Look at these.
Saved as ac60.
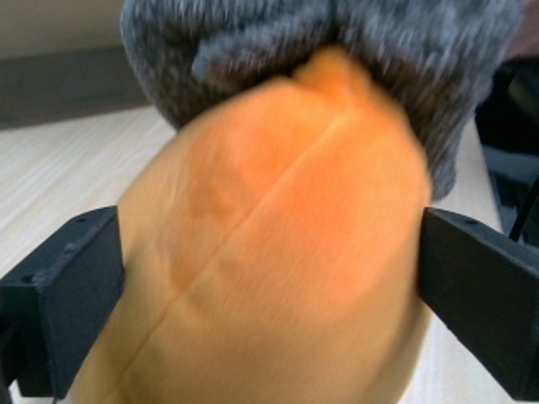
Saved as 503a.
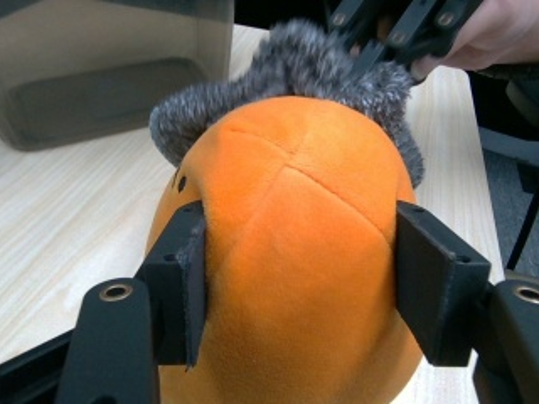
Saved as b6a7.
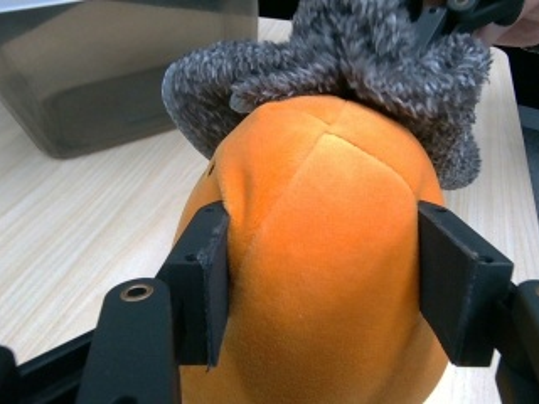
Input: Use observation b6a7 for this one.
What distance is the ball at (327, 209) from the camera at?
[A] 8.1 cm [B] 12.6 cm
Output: [A]
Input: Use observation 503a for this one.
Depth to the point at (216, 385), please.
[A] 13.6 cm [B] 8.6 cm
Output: [B]
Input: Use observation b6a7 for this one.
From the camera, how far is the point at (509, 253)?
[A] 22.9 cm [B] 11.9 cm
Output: [A]
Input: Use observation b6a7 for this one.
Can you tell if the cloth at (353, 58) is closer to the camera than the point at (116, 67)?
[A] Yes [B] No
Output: [A]
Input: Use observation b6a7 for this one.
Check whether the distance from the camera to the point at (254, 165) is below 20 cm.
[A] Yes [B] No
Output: [A]
